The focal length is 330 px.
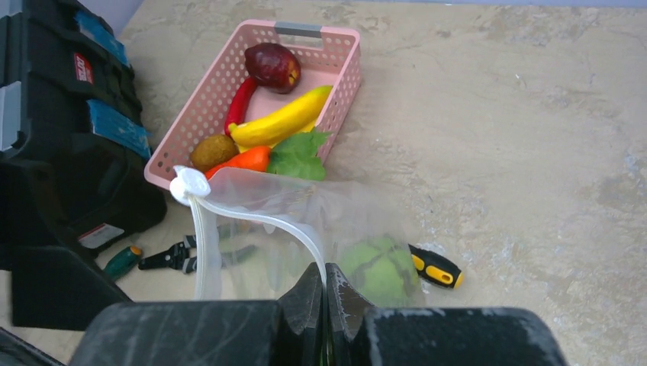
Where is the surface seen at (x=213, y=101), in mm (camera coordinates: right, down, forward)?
(-179, -132, 510)

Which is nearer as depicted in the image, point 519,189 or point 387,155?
point 519,189

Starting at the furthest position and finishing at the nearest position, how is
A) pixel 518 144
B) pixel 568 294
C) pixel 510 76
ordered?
pixel 510 76 > pixel 518 144 > pixel 568 294

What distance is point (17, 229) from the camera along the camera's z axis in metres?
0.192

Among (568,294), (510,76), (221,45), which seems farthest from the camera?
(221,45)

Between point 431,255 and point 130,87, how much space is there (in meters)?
0.597

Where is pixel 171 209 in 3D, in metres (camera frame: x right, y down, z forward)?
(-0.242, 0.034, 0.506)

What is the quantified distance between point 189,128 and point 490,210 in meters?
0.422

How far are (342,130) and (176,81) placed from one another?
360 mm

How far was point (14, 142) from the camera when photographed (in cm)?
32.3

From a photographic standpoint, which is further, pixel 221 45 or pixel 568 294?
pixel 221 45

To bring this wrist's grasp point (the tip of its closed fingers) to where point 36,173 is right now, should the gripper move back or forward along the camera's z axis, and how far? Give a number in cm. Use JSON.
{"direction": "forward", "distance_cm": 4.8}

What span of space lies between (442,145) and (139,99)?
1.844 ft

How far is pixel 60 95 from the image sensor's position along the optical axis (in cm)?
39.7

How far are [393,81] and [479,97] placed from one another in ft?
0.419

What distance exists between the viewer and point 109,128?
418 millimetres

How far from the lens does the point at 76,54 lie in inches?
18.53

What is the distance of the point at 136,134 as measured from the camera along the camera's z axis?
46.3cm

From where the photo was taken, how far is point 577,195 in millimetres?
380

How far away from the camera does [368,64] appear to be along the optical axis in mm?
536

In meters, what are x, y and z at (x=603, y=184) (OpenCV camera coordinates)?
(0.318, -0.003, 0.379)

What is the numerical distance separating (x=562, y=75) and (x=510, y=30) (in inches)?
4.28

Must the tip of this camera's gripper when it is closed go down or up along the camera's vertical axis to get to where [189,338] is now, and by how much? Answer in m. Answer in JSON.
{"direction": "up", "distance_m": 0.022}

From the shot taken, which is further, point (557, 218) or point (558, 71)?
point (558, 71)

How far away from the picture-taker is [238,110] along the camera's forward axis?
52.4 cm

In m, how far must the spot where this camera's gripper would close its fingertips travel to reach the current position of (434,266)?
0.246

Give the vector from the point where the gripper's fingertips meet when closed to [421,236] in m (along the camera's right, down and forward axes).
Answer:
(0.114, 0.024, 0.257)
